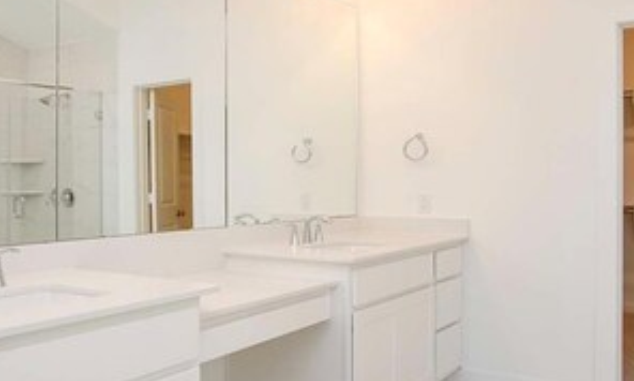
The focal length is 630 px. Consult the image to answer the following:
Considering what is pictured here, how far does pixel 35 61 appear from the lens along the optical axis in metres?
2.02

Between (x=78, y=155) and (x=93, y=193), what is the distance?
142 millimetres

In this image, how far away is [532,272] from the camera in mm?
3243

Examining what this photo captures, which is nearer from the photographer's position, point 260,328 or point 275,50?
point 260,328

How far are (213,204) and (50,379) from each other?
142 cm

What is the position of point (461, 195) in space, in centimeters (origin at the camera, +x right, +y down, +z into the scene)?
(78, 3, 343)

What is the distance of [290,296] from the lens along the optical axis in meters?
2.23

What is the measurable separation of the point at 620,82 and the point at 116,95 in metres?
2.32

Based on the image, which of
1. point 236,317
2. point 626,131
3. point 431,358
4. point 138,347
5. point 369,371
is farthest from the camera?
point 626,131

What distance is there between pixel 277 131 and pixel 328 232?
0.65 meters

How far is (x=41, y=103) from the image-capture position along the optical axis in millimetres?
2039

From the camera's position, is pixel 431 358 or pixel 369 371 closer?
pixel 369 371

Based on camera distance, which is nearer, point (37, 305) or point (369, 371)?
point (37, 305)

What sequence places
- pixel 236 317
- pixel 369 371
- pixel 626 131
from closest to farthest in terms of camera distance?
pixel 236 317, pixel 369 371, pixel 626 131

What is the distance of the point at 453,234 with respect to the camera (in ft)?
11.2

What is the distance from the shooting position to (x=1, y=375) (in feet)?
4.11

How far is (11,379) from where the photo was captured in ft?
4.16

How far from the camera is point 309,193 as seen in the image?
3.31 meters

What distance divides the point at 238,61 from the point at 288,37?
41cm

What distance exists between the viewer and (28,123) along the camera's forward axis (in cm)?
199

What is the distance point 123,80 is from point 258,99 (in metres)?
0.79

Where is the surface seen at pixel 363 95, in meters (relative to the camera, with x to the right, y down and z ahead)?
(0.27, -0.56, 3.72)

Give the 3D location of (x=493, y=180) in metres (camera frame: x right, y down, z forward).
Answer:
(0.92, -0.05, 3.34)
